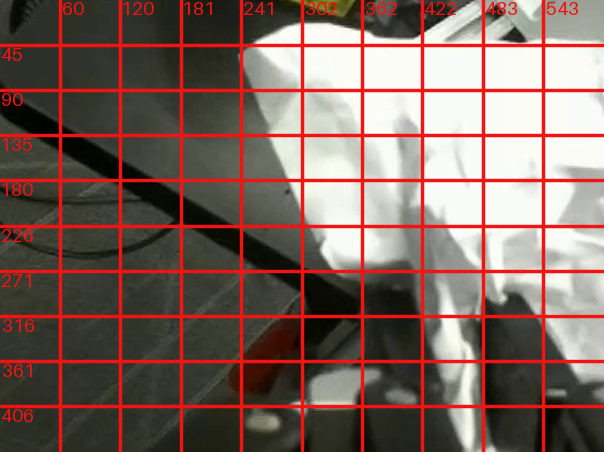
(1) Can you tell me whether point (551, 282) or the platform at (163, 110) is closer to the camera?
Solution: point (551, 282)
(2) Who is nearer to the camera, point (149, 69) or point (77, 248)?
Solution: point (149, 69)
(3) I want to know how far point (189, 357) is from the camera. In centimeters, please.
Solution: approx. 125.8 cm
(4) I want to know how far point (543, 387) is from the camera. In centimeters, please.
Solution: approx. 14.0 cm
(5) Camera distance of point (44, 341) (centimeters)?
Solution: approx. 117.1 cm
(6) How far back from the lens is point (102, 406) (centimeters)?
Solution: approx. 115.6 cm
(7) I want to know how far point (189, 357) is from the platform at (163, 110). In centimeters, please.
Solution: approx. 87.6 cm
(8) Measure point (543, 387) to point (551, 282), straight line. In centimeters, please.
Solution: approx. 4.4 cm
